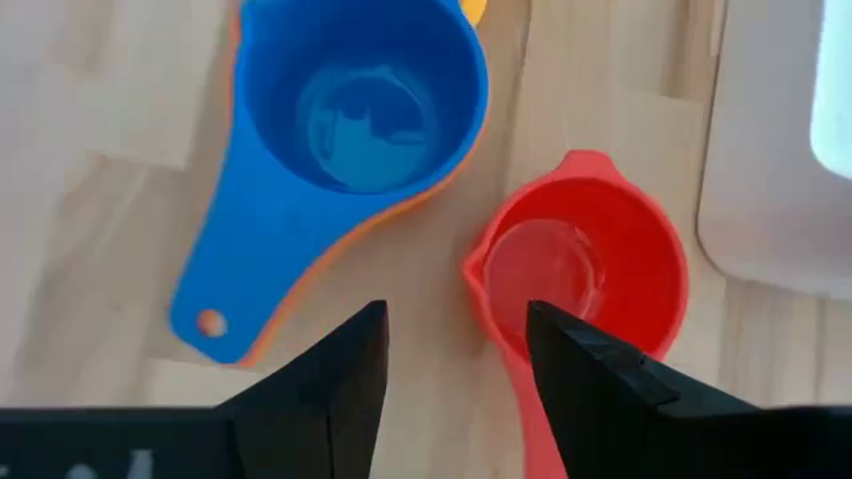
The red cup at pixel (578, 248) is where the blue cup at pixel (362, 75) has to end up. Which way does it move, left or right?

right

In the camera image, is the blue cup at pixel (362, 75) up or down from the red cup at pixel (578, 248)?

up

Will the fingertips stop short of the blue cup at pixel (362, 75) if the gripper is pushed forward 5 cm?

yes

